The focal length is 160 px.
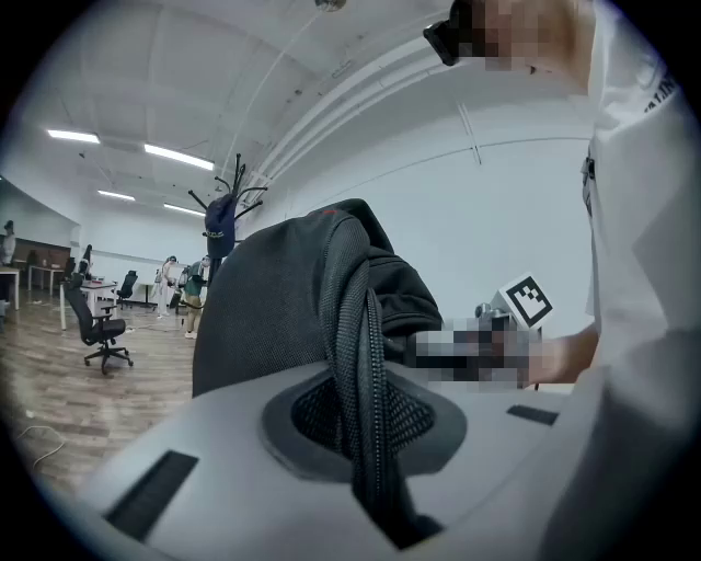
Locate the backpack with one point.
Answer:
[285,296]

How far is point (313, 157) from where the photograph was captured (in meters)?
2.116

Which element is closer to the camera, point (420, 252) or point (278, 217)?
point (420, 252)

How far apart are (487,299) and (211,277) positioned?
1.348 metres

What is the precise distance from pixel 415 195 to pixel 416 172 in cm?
20.6

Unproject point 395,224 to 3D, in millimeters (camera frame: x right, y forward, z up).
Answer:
(306, 1155, 405)

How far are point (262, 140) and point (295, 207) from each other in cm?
155.8

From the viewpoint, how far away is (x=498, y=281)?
2.339 feet

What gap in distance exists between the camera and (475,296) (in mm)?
785

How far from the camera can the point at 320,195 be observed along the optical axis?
183.8 centimetres

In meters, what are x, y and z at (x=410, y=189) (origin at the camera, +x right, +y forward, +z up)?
(0.415, 1.101, 0.670)

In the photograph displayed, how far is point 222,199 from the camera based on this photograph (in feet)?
1.737

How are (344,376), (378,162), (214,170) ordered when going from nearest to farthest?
(344,376) → (378,162) → (214,170)

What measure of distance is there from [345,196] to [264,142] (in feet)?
7.497

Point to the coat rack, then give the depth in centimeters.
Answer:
(223,208), 53.5 centimeters

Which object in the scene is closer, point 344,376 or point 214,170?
point 344,376

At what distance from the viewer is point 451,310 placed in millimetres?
862

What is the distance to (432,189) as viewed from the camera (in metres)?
0.994

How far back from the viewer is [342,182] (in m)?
1.609
